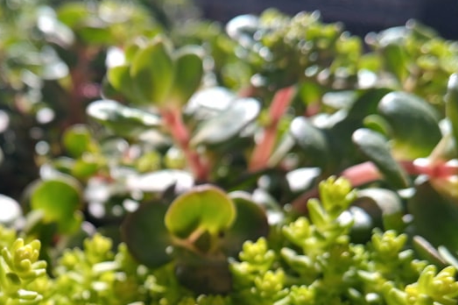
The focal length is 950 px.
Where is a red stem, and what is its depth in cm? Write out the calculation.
Position in the image: (271, 130)
Edge pixels: (254, 170), (287, 87)
Size in the image = √((287 - 254)² + (170 - 87)²) = 89 px
True size ≈ 2.4 cm
Depth = focal length × true size / size in the image = 950 × 2.4 / 89 = 25.6 cm
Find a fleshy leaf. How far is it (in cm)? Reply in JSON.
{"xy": [445, 223], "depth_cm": 21.9}
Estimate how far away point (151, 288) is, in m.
0.229
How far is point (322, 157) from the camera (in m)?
0.234
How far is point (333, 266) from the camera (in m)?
0.208
